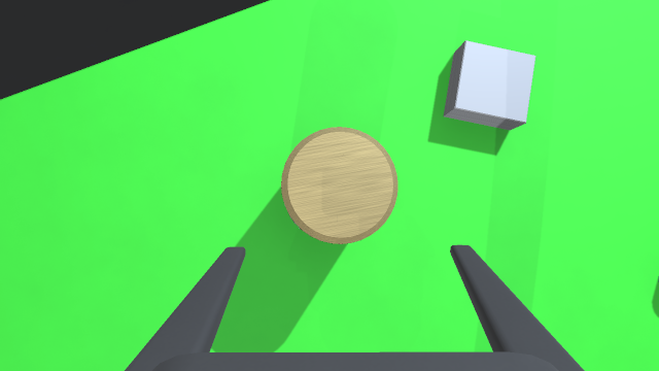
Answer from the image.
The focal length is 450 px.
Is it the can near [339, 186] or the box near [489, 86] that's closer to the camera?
can
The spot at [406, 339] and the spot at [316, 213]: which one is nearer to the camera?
spot at [316, 213]
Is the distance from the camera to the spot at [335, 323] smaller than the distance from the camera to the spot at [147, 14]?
yes
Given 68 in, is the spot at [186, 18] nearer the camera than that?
yes
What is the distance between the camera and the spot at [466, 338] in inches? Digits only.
15.2
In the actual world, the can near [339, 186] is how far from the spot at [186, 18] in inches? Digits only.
34.8
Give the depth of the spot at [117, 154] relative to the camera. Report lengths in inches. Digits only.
14.8
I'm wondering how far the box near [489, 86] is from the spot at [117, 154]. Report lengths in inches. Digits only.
12.5
